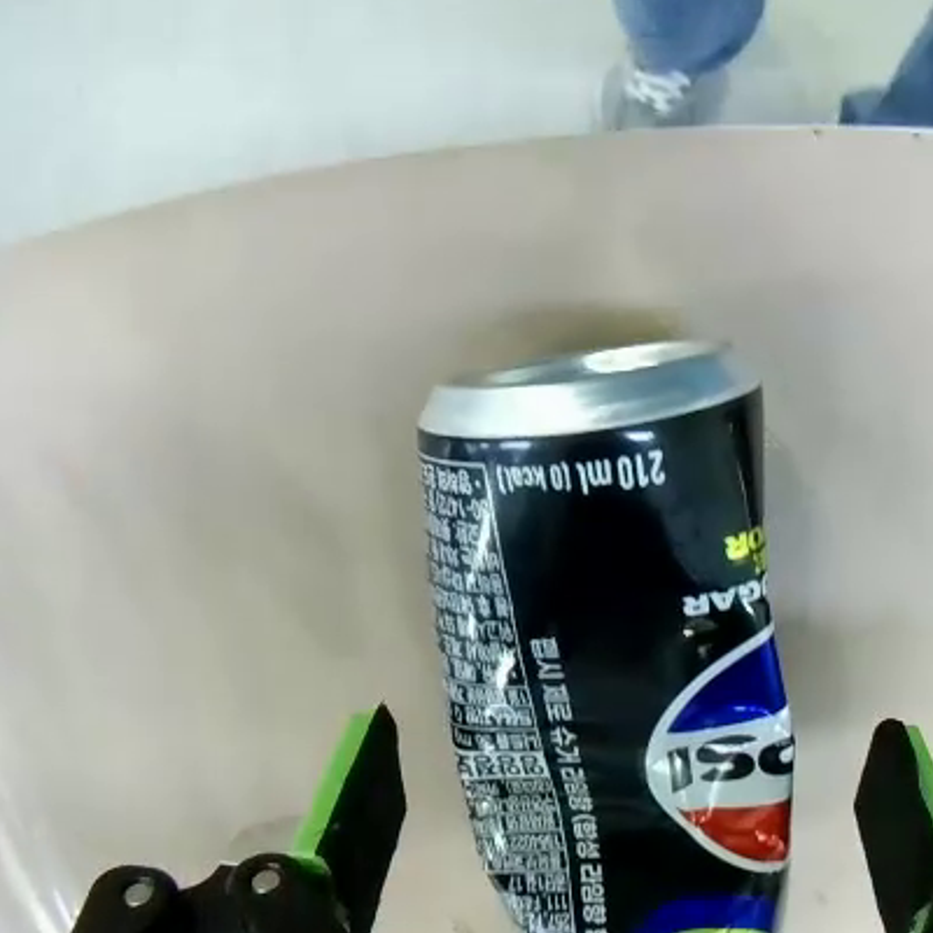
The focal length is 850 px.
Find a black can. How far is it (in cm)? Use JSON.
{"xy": [591, 481], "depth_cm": 11.0}
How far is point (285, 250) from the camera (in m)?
0.14
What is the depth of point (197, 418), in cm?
15.3
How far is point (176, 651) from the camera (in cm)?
16.9
